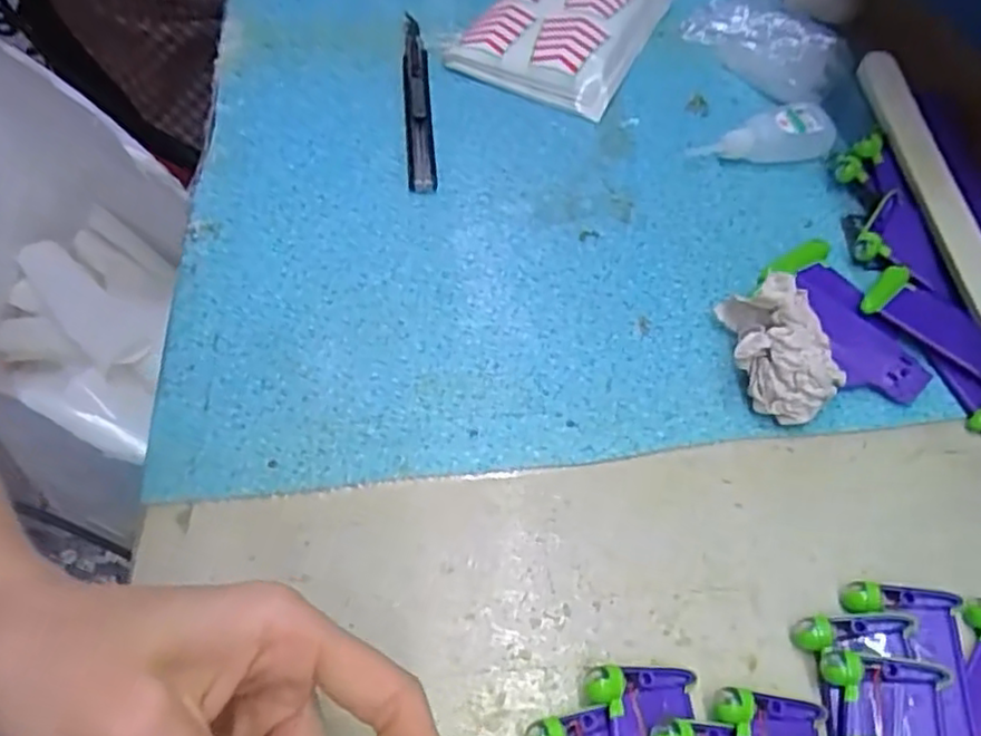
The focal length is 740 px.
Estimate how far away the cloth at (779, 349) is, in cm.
34.2
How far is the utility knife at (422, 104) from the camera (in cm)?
45.0
